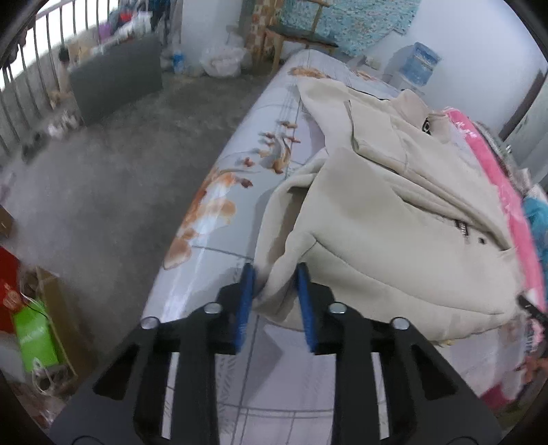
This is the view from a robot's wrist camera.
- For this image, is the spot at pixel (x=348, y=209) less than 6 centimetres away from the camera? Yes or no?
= No.
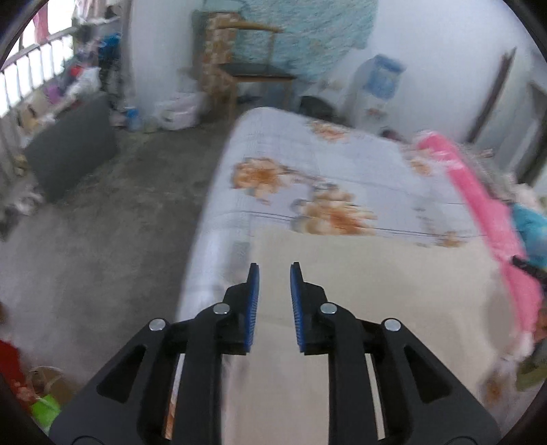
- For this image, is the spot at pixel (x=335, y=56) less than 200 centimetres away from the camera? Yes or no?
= Yes.
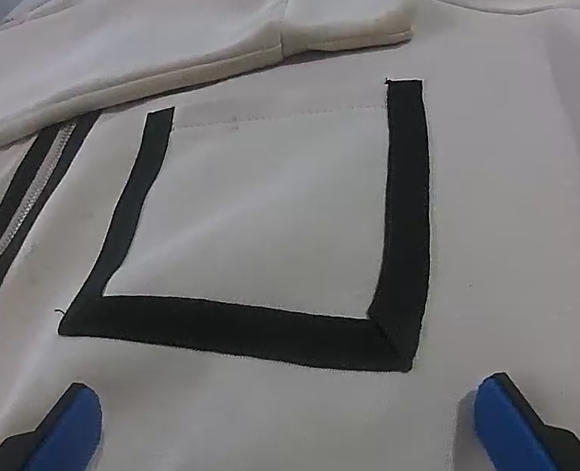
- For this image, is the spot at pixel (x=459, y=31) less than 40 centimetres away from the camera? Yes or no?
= Yes.
